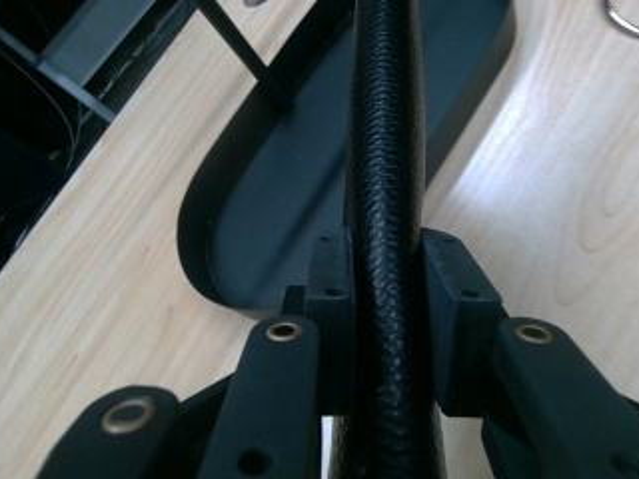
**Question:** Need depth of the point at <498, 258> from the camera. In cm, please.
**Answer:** 22.1cm

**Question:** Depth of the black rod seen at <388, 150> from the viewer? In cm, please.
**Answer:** 11.4cm

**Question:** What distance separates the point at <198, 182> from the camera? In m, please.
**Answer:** 0.312m

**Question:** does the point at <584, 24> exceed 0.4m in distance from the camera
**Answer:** no

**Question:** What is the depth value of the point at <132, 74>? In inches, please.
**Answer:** 64.4in

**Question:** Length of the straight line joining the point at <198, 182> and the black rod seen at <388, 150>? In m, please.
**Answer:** 0.224m

